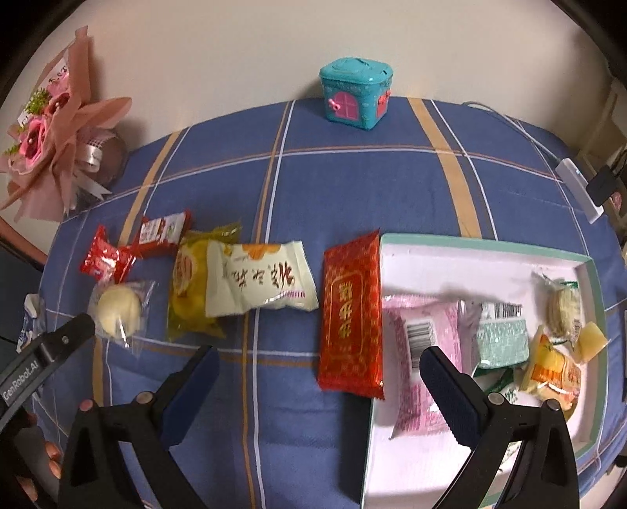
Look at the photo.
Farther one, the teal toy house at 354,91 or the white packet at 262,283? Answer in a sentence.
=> Between the teal toy house at 354,91 and the white packet at 262,283, the object deeper in the scene is the teal toy house.
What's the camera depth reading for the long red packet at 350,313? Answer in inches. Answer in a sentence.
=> The estimated depth of the long red packet at 350,313 from the camera is 6.6 inches.
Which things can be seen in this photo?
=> There are several wrapped snack packets, a tray, a small house-shaped box, a wrapped bouquet, a power strip and a black gripper on or around a cloth-covered table.
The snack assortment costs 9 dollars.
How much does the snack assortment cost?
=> The snack assortment costs 9 dollars.
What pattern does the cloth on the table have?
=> It has a pattern of crossing tan and white stripes.
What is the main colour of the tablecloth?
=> Dark blue
